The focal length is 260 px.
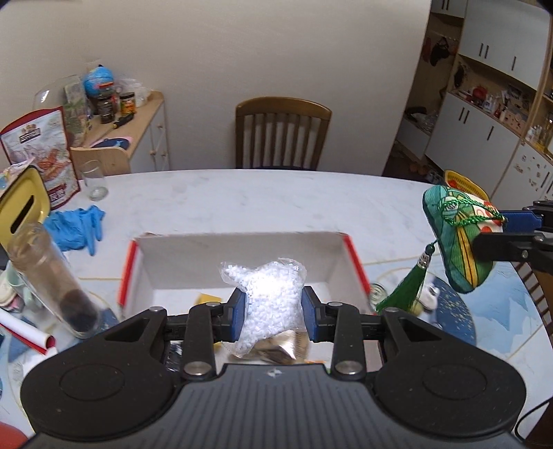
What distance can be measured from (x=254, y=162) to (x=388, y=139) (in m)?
0.805

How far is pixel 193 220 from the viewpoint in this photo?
1.556ft

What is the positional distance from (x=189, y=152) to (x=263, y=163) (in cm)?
37.7

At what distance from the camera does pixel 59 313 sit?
0.742 feet

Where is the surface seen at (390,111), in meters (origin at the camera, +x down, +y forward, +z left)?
(-0.664, 1.224, -0.650)

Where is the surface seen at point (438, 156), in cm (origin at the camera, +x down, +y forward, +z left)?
(-76.0, 219.0, -169.4)

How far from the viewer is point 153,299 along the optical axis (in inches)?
13.45

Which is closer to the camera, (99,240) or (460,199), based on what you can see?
(460,199)

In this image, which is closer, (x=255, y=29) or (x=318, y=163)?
(x=255, y=29)

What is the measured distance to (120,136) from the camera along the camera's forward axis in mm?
658

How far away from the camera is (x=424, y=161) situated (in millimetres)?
2439

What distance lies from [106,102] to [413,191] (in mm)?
1052

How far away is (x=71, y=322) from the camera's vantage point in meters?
0.245

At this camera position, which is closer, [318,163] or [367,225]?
[367,225]

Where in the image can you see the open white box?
[238,261]

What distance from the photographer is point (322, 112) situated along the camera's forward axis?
107.9 cm

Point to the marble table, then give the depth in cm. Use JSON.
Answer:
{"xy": [242, 203], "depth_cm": 52.6}

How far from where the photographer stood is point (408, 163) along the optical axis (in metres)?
2.575

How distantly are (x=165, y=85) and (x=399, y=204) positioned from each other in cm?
103.1
